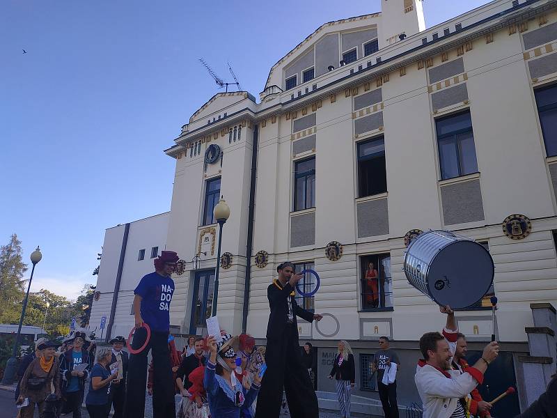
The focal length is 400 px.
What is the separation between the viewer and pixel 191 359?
725 cm

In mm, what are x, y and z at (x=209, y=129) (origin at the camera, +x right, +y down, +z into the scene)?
(-3703, -4261, 21188)

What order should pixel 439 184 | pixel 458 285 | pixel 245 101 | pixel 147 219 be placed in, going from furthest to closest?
pixel 147 219
pixel 245 101
pixel 439 184
pixel 458 285

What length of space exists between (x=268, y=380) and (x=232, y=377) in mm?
513

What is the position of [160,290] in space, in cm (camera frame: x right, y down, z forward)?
(-189, 130, 636)

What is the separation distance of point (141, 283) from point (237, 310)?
1140 centimetres

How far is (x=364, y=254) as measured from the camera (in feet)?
48.6

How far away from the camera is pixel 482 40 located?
14.0 metres

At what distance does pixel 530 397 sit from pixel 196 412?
7.40 metres

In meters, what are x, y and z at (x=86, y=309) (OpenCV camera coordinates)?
(-19.25, 10.10, 39.78)

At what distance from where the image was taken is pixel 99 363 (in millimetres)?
7090

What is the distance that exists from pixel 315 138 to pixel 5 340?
695 inches

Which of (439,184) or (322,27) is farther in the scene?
(322,27)

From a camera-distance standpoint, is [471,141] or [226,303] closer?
[471,141]

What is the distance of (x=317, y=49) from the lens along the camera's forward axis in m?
20.8

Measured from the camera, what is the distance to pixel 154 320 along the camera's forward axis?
6.13 metres

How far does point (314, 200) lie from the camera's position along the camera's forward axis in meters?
17.4

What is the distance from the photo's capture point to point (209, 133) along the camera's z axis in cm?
2152

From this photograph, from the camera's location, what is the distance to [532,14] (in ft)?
42.8

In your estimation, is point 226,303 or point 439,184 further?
point 226,303

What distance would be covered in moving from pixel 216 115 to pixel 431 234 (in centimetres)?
1769

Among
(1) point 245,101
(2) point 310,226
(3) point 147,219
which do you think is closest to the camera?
(2) point 310,226

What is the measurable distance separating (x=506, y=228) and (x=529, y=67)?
17.8ft
